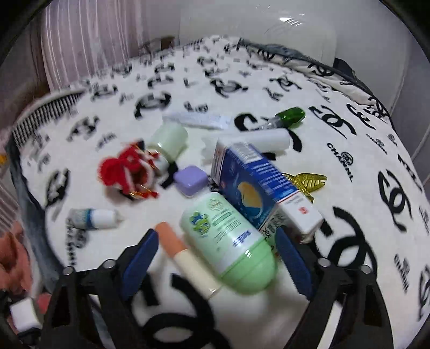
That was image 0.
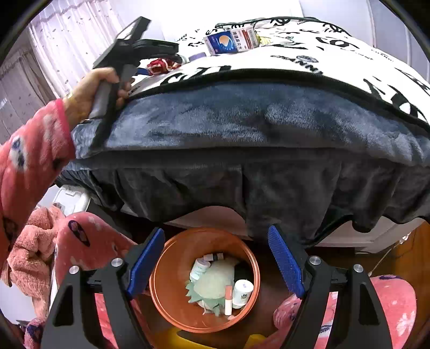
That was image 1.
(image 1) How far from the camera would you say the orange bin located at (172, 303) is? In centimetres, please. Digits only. 31.0
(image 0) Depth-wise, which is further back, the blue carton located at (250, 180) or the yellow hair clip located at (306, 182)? yellow hair clip
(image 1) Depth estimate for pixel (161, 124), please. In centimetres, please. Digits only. 17.1
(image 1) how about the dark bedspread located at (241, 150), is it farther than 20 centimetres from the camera Nope.
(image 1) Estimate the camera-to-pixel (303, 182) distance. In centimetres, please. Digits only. 15.7
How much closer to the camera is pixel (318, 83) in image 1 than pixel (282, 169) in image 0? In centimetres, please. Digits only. 9.0
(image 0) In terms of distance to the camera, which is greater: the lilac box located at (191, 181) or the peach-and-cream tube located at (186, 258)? lilac box
